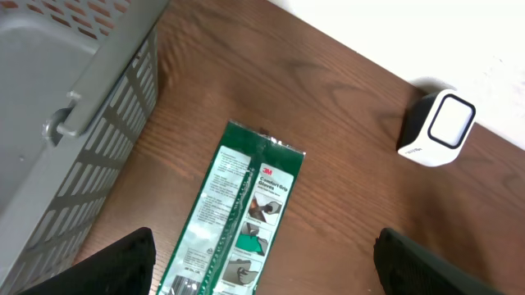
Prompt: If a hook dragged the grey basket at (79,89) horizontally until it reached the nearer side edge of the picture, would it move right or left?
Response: left

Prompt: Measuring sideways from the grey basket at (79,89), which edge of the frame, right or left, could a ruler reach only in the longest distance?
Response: right

